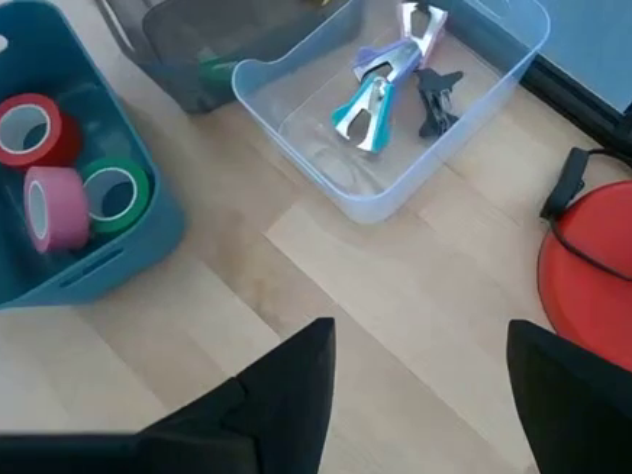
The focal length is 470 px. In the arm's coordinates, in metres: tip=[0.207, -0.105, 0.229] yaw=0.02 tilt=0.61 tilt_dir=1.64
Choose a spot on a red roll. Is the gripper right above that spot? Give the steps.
Red roll: at (21, 131)
Where the gripper would land: (408, 366)
Error right in the image ~ -0.309 m
Error up in the image ~ 0.183 m
Image right, in the arm's axes = (cos(yaw), sin(yaw)) = (cos(0.02), sin(0.02)) = (1.000, 0.020)
Image up, in the arm's axes = (-sin(yaw), cos(yaw)) = (-0.020, 1.000)
Move = error right * image right + error up * image up = -0.309 * (1.000, 0.020) + 0.183 * (-0.020, 1.000) = (-0.313, 0.177) m
Goal = tip + move = (0.207, -0.105) + (-0.313, 0.177) = (-0.106, 0.072) m
Distance to move = sqrt((-0.313)**2 + 0.177**2) = 0.360 m
Lined up (within 0.02 m)? 0.360 >= 0.02, so no
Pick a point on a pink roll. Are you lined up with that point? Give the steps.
Pink roll: at (51, 206)
Where the gripper would land: (408, 366)
Error right in the image ~ -0.246 m
Error up in the image ~ 0.106 m
Image right, in the arm's axes = (cos(yaw), sin(yaw)) = (cos(0.02), sin(0.02)) = (1.000, 0.020)
Image up, in the arm's axes = (-sin(yaw), cos(yaw)) = (-0.020, 1.000)
Move = error right * image right + error up * image up = -0.246 * (1.000, 0.020) + 0.106 * (-0.020, 1.000) = (-0.248, 0.101) m
Goal = tip + move = (0.207, -0.105) + (-0.248, 0.101) = (-0.041, -0.004) m
Distance to move = sqrt((-0.248)**2 + 0.101**2) = 0.268 m
Lined up (within 0.02 m)? 0.268 >= 0.02, so no
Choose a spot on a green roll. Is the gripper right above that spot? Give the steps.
Green roll: at (115, 196)
Where the gripper would land: (408, 366)
Error right in the image ~ -0.234 m
Error up in the image ~ 0.134 m
Image right, in the arm's axes = (cos(yaw), sin(yaw)) = (cos(0.02), sin(0.02)) = (1.000, 0.020)
Image up, in the arm's axes = (-sin(yaw), cos(yaw)) = (-0.020, 1.000)
Move = error right * image right + error up * image up = -0.234 * (1.000, 0.020) + 0.134 * (-0.020, 1.000) = (-0.237, 0.129) m
Goal = tip + move = (0.207, -0.105) + (-0.237, 0.129) = (-0.030, 0.024) m
Distance to move = sqrt((-0.237)**2 + 0.129**2) = 0.270 m
Lined up (within 0.02 m)? 0.270 >= 0.02, so no
